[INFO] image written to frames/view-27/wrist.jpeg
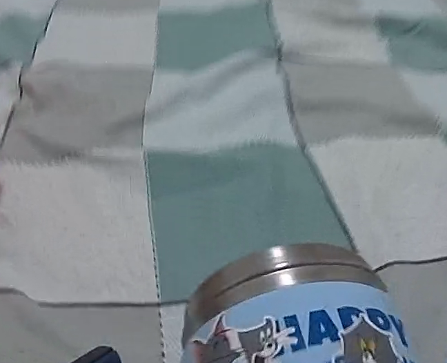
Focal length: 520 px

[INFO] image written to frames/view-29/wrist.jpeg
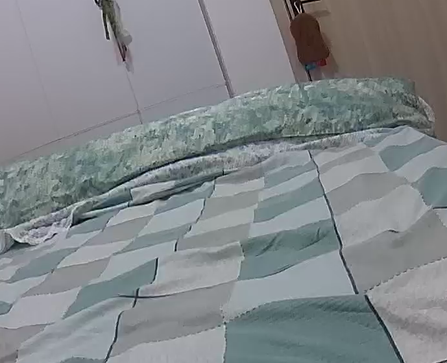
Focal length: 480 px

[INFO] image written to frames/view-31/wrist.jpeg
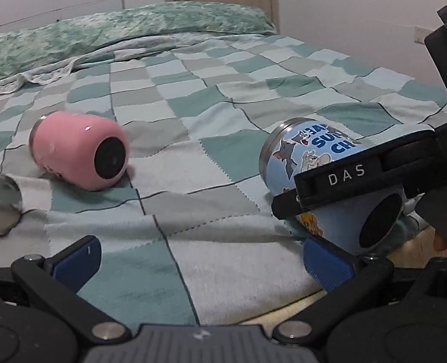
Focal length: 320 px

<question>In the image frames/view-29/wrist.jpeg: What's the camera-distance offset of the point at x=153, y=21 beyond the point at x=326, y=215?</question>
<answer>about 164.3 cm</answer>
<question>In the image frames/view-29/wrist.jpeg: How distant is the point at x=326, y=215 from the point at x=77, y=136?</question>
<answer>about 196.3 cm</answer>
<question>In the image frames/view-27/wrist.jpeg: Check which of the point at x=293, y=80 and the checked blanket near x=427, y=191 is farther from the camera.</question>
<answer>the point at x=293, y=80</answer>
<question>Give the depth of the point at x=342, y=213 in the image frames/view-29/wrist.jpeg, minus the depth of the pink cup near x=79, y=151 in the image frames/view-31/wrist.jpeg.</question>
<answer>20.6 cm</answer>
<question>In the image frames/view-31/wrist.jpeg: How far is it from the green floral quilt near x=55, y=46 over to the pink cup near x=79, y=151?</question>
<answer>about 82.6 cm</answer>
